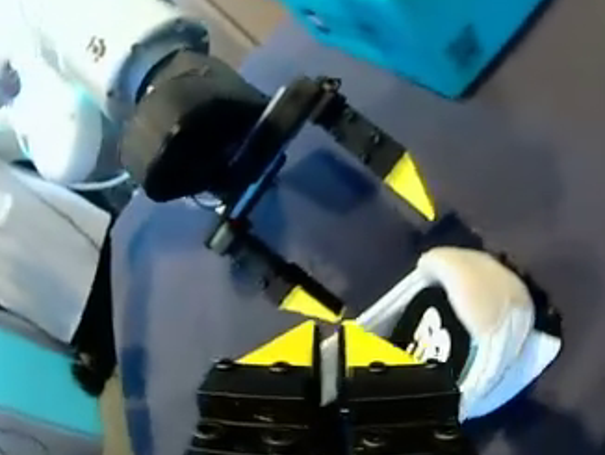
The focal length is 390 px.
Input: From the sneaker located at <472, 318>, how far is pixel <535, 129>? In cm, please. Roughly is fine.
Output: approximately 22 cm
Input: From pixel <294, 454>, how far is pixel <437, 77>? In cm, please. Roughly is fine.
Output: approximately 37 cm
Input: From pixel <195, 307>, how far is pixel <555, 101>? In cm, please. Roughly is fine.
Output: approximately 49 cm
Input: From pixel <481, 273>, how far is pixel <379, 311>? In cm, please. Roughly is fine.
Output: approximately 7 cm
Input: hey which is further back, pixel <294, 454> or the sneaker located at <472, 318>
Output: the sneaker located at <472, 318>
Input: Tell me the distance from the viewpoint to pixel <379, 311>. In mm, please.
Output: approximately 230 mm
